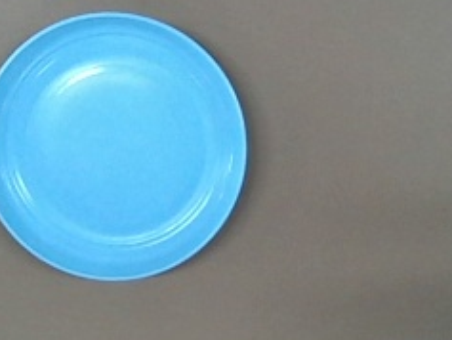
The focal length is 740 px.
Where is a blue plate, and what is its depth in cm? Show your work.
Location: (111, 127)
Edges: (111, 14), (111, 279)
Span in pixels = 279 − 14 = 265 px
Real span ≈ 19.8 cm
Distance = focal length × real span / span in pixels = 740 × 19.8 / 265 = 55.3 cm
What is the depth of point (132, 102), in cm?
55.6
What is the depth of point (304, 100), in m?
0.558
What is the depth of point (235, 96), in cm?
53.8
